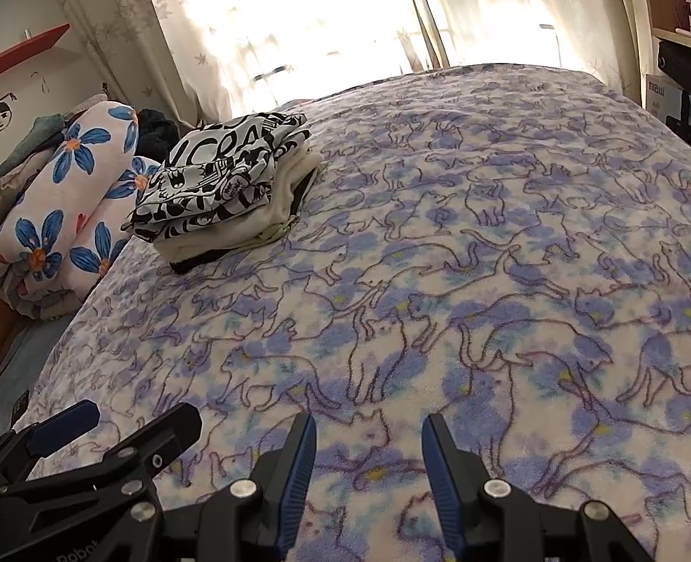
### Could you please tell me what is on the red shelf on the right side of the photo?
The red shelf is on the left, not the right.

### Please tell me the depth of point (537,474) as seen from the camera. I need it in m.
0.176 meters

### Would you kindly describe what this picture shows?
A robot gripper is in front of a bed covered with a cat-patterned blanket, with a stack of folded fabric on it, floral bedding to the left and bright curtained windows behind.

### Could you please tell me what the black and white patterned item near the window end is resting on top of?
A stack of folded fabric

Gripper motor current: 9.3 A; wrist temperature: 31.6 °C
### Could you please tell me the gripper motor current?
The gripper motor current is 9.3 A.

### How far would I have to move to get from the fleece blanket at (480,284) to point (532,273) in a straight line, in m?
0.056 meters

